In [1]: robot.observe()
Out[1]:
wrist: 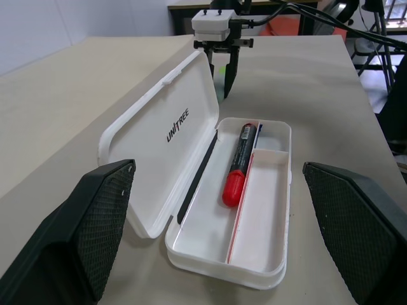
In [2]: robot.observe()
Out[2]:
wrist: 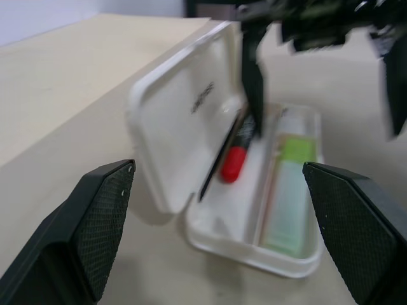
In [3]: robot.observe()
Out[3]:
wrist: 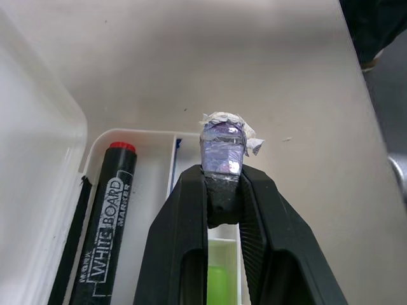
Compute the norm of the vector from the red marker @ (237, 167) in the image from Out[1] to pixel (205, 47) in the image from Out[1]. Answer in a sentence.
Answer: distance from the red marker @ (237, 167) in the image from Out[1] to pixel (205, 47) in the image from Out[1] is roughly 7.2 inches
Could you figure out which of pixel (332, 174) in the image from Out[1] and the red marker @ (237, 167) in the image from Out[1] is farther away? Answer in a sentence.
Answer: Of pixel (332, 174) in the image from Out[1] and the red marker @ (237, 167) in the image from Out[1], the one sitting further away is the red marker @ (237, 167) in the image from Out[1].
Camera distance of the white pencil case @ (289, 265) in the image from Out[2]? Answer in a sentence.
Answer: From the lens, the white pencil case @ (289, 265) in the image from Out[2] is about 5.4 inches away.
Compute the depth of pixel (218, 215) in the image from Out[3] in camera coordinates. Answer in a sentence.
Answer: Pixel (218, 215) in the image from Out[3] appears at a camera distance of 3.2 inches.
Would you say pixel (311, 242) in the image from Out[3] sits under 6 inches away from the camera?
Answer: yes
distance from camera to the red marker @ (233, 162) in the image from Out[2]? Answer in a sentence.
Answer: The red marker @ (233, 162) in the image from Out[2] appears at a camera distance of 7.8 inches.
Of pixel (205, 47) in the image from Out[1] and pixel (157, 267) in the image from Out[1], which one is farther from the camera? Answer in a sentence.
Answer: Seen from the camera, of pixel (157, 267) in the image from Out[1] and pixel (205, 47) in the image from Out[1] the further one is pixel (205, 47) in the image from Out[1].
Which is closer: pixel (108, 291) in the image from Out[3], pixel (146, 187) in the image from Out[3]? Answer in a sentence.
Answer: Depth-wise, of pixel (108, 291) in the image from Out[3] and pixel (146, 187) in the image from Out[3], the nearer is pixel (108, 291) in the image from Out[3].
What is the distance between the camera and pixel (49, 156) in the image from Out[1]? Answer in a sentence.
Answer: From the lens, pixel (49, 156) in the image from Out[1] is about 11.4 inches away.
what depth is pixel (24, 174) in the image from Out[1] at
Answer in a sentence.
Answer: Pixel (24, 174) in the image from Out[1] has a depth from the camera of 10.6 inches.
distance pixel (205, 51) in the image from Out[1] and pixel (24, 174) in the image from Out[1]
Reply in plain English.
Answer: Straight-line distance, pixel (205, 51) in the image from Out[1] to pixel (24, 174) in the image from Out[1]: 10.3 inches.
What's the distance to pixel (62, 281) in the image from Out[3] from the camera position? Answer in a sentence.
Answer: The range from the camera to pixel (62, 281) in the image from Out[3] is 5.0 inches.
